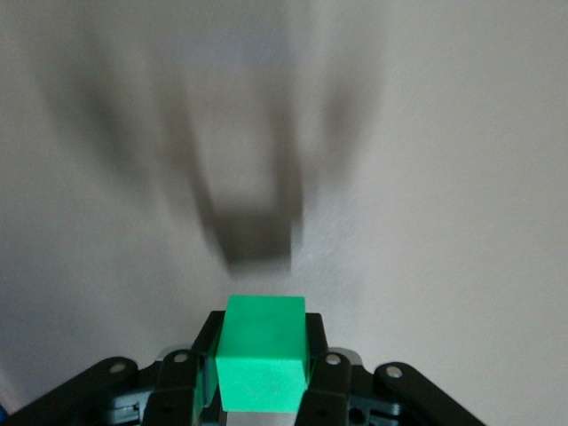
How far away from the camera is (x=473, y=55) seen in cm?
13.9

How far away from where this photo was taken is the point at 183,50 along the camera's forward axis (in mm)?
138

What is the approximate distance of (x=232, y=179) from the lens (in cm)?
16.8

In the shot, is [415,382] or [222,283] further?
[222,283]

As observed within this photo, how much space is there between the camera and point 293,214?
179 millimetres

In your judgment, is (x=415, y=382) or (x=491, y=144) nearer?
(x=415, y=382)

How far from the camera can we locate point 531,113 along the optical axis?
5.92 inches

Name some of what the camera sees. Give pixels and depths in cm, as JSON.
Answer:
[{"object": "green cube", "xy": [263, 353], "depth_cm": 12.9}]

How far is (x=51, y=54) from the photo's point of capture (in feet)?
0.453

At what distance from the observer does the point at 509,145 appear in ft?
0.517

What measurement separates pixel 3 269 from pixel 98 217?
0.071 meters

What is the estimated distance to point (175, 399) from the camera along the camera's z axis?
0.089 meters

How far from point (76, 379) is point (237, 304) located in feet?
0.212

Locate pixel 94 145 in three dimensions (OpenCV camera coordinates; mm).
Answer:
(-88, -33, 157)

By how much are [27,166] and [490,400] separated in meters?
0.342

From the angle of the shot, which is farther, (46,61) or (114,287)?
(114,287)

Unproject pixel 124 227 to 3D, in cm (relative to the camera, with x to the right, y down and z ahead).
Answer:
(-8.6, 0.6, 18.2)

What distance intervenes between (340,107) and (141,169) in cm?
9.7
